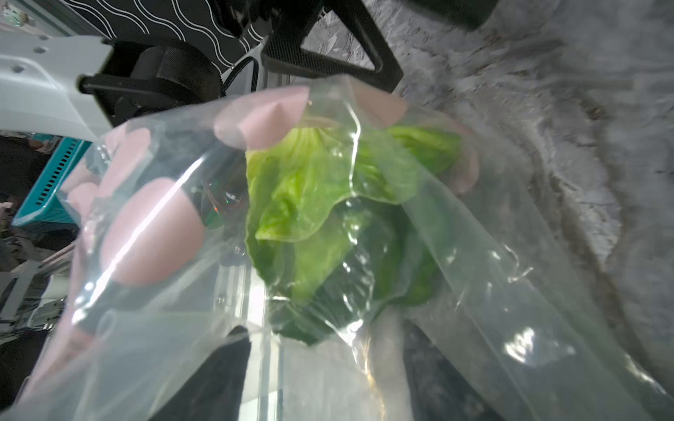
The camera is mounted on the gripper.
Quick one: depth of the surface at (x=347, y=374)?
15.7 centimetres
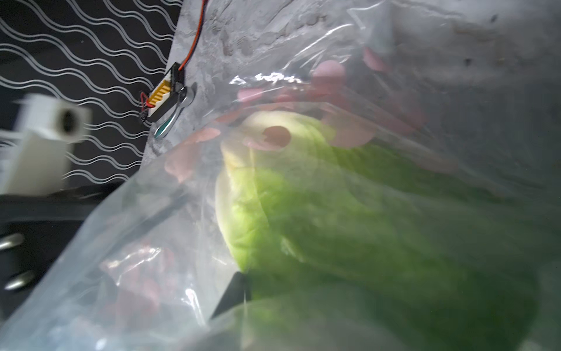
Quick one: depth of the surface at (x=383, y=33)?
16.2 centimetres
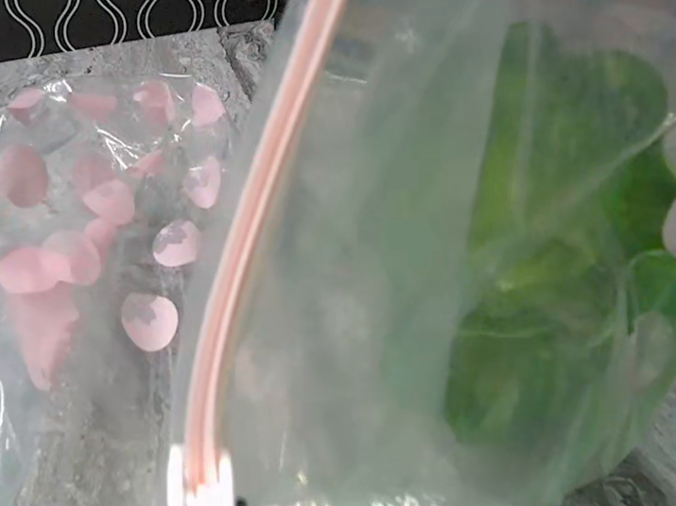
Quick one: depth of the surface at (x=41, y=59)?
49.0 centimetres
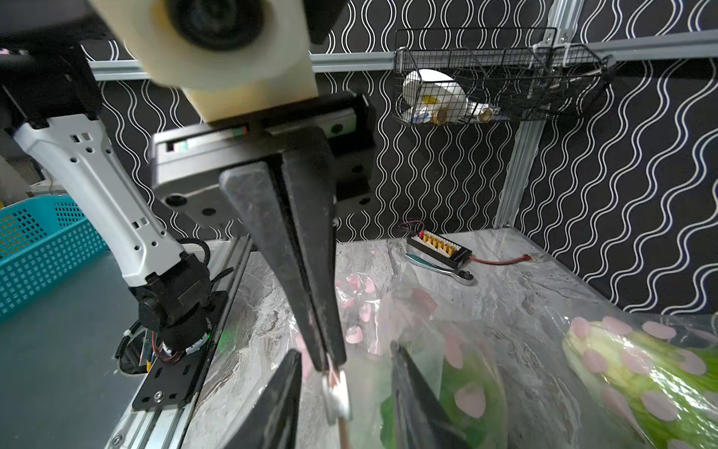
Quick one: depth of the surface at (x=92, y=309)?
48.6 centimetres
